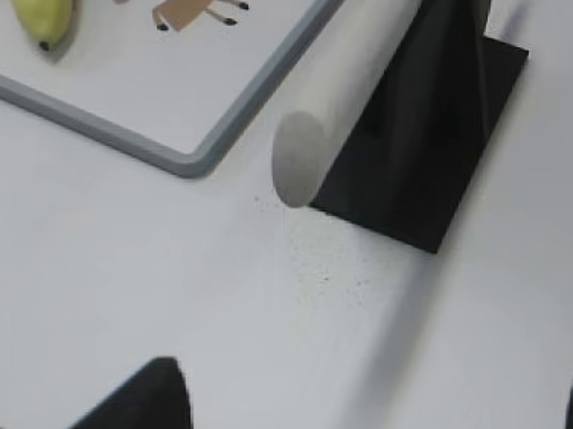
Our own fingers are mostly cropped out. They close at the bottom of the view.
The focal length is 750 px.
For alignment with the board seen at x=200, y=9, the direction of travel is left.
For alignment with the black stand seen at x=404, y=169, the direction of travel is right.
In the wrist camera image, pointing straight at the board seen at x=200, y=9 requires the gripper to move up.
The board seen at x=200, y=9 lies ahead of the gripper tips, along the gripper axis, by 15 inches.
